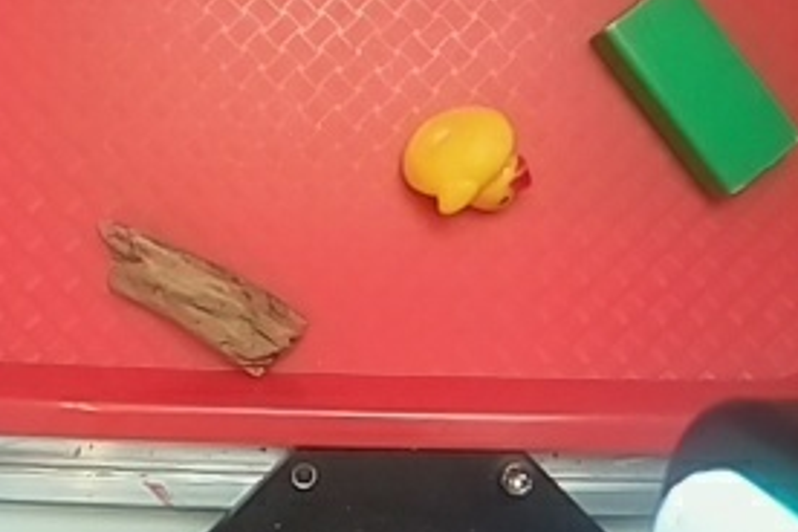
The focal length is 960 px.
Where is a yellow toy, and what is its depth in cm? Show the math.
Location: (464, 163)
Endpoints: (402, 165), (517, 155)
Apparent span = sqrt((517 - 402)^2 + (165 - 155)^2) = 115 px
Physical span ≈ 3.4 cm
Distance from the camera = focal length * physical span / apparent span = 960 * 3.4 / 115 = 28.4 cm
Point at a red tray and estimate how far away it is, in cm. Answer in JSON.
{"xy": [255, 397], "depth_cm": 27.8}
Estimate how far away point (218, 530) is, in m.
0.276
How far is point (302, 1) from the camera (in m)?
0.302
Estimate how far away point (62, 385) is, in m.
0.283
